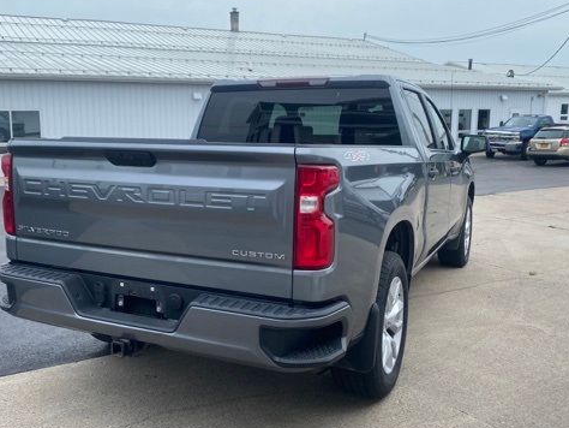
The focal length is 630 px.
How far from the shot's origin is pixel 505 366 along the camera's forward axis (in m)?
4.55

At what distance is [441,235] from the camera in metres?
5.87

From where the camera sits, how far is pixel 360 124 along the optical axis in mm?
4923

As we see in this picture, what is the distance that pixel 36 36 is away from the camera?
24830mm

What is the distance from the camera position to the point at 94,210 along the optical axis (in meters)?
3.45

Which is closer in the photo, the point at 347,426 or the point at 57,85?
the point at 347,426

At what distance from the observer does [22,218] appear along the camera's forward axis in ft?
12.2

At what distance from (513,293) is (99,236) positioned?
4462 millimetres

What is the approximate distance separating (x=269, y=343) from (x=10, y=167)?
6.39 feet

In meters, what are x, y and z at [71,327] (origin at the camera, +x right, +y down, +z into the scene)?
(-1.22, 0.65, 3.54)

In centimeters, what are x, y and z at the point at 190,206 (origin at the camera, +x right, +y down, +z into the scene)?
(-48, -4, 317)

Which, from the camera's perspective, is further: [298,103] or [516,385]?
[298,103]

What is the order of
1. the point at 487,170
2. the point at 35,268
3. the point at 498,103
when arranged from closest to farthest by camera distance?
1. the point at 35,268
2. the point at 487,170
3. the point at 498,103

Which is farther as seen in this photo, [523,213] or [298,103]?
[523,213]

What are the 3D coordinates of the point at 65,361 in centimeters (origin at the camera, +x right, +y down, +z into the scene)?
(-161, 108, 455)

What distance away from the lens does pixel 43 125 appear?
1918 centimetres

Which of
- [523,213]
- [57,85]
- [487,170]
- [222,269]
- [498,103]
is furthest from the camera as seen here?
[498,103]

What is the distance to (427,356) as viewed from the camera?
15.4 ft

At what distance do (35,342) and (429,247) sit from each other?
10.9 feet

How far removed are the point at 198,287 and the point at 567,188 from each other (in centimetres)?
1564

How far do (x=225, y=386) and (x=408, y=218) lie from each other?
165 centimetres

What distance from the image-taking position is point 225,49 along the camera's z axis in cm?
2859

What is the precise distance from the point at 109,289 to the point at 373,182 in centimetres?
160
